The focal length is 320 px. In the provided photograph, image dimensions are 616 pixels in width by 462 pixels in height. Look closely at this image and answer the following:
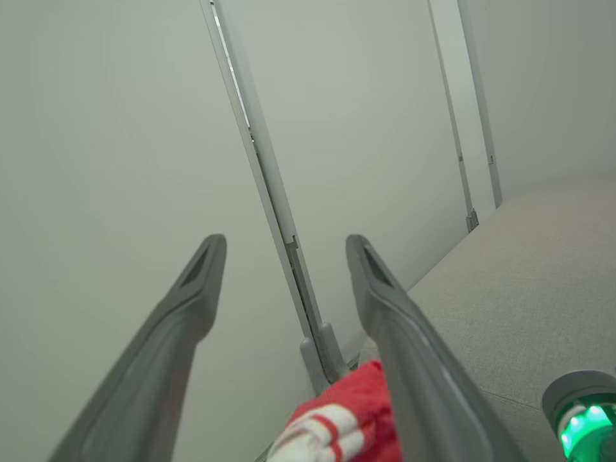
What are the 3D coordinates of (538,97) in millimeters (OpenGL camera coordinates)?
(796, 463, -1070)

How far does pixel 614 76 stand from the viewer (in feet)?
2.967

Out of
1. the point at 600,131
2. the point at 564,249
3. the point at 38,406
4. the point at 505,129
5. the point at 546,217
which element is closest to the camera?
the point at 38,406

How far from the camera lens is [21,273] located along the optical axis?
43.2cm

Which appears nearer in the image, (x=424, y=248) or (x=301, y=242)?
(x=301, y=242)

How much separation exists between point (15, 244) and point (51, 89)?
0.244 meters

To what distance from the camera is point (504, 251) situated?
694 millimetres

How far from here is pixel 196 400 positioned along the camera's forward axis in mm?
617

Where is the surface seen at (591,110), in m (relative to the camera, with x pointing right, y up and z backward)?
(0.903, 0.383, -0.978)

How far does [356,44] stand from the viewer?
3.128 feet

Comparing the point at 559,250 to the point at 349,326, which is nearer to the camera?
the point at 559,250

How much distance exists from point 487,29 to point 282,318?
1213 millimetres

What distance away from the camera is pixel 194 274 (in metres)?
0.087

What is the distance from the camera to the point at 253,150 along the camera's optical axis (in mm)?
710

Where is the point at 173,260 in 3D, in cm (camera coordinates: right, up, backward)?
(-25.6, -5.7, -58.7)

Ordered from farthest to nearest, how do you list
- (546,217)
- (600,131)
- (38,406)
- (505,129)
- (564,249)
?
(505,129) > (600,131) > (546,217) > (564,249) > (38,406)

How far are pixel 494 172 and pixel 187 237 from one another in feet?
4.044

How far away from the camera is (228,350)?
667 mm

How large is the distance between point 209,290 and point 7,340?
0.542 m

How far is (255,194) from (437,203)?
2.941ft

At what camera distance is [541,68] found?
1027 millimetres

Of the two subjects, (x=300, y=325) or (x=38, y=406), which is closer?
(x=38, y=406)

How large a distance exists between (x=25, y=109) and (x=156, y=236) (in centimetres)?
27.6
